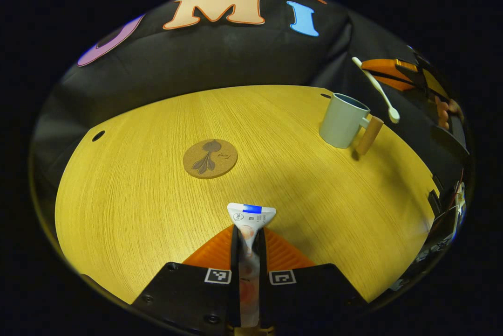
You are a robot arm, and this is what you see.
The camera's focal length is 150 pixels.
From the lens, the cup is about 19 cm away.
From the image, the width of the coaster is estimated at 8 cm.
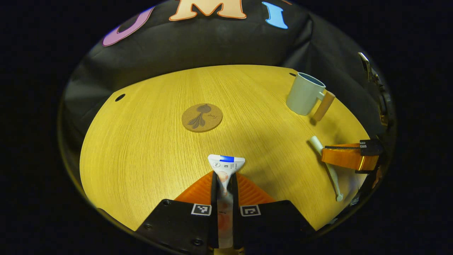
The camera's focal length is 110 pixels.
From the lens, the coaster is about 22 cm away.
